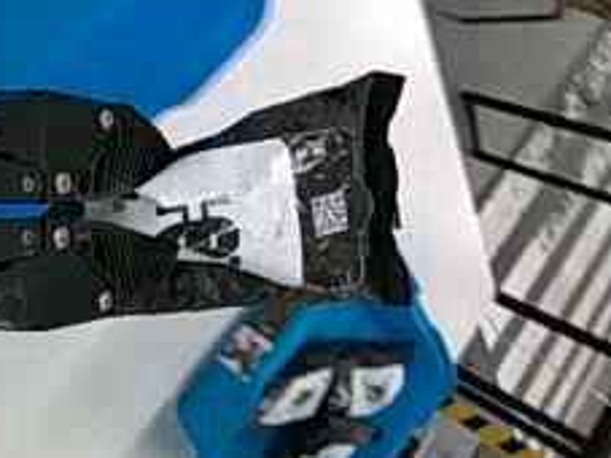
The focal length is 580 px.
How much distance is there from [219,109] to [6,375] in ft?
0.692

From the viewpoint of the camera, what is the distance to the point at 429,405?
0.662m

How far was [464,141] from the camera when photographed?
222.5 centimetres

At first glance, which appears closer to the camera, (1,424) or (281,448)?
(1,424)

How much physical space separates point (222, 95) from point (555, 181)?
6.456 ft

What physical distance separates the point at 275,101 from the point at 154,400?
24.6cm

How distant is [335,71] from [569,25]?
2.550m

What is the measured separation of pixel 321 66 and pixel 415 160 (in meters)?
0.186

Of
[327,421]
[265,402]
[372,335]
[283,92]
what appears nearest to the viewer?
[283,92]

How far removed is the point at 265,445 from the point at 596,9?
151.0cm

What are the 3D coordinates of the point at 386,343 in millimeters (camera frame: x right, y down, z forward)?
(89, 124, 634)

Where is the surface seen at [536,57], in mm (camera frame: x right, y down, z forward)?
(1015, -751, 2442)

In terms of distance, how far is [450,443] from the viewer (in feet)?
8.249

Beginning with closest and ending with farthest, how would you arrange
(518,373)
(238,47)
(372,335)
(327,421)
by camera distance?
(238,47) → (327,421) → (372,335) → (518,373)

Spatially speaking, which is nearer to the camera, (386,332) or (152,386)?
(152,386)

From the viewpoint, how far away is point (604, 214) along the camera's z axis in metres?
4.052

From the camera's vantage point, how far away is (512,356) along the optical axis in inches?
145.16

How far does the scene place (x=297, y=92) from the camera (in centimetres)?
44.8

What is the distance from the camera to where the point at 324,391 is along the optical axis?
0.558 metres

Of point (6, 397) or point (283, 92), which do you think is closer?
point (6, 397)

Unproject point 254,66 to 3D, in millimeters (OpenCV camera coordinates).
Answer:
(-35, -114, 409)

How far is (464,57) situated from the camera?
2.036 meters

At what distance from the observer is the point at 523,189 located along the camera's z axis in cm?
280.8
